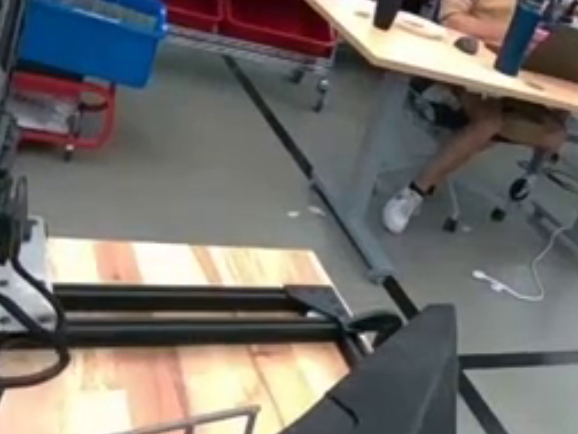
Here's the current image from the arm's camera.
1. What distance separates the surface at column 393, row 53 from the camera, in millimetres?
Approx. 2189 millimetres.
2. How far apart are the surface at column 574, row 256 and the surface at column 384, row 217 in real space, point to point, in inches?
Approx. 37.5 inches.
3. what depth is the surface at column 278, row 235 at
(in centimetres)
Approx. 261.5 centimetres.
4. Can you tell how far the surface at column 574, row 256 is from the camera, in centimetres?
Approx. 314.5 centimetres.
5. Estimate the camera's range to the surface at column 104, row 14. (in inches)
Approx. 97.5 inches.
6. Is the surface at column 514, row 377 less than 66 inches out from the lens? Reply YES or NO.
NO.
